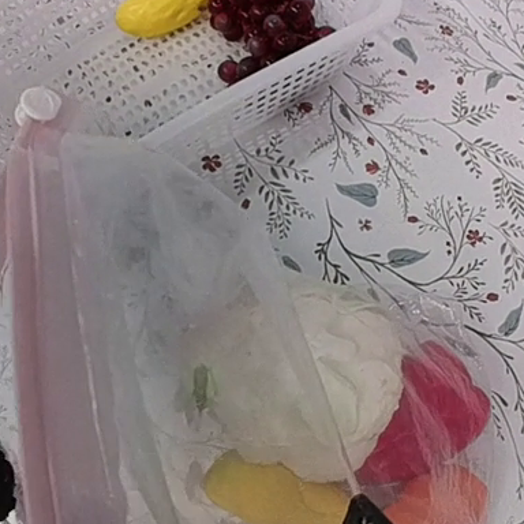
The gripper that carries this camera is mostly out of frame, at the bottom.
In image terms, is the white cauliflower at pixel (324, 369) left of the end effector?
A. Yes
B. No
B
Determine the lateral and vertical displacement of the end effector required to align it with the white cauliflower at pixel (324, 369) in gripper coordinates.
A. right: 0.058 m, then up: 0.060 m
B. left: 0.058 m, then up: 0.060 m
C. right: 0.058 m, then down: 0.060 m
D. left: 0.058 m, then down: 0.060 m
C
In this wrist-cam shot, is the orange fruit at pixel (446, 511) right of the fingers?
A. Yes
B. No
A
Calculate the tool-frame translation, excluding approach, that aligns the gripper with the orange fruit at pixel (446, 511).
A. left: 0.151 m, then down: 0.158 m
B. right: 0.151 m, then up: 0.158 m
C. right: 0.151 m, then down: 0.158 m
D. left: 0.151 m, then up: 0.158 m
C
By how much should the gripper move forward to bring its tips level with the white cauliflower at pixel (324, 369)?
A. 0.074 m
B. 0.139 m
B
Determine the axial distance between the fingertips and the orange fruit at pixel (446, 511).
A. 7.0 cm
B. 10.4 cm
B
